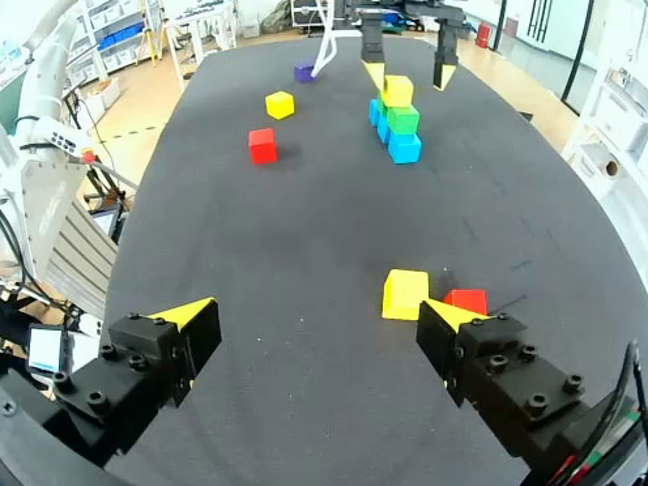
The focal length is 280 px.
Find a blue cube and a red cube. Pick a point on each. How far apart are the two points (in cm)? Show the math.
Blue cube: pixel (405, 146), depth: about 31.3 cm
Red cube: pixel (260, 140), depth: about 31.4 cm
Gap across the image: about 17.1 cm
Depth gap = 31.4 - 31.3 = 0.1 cm
Distance = sqrt(gap across the image^2 + depth gap^2) = sqrt(17.1^2 + 0.1^2) = 17.1 cm
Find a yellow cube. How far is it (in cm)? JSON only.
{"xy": [405, 286], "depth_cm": 19.3}
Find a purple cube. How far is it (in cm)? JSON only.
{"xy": [301, 71], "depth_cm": 47.4}
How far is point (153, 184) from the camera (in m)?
0.311
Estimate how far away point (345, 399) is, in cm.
16.5
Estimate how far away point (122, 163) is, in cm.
153.1
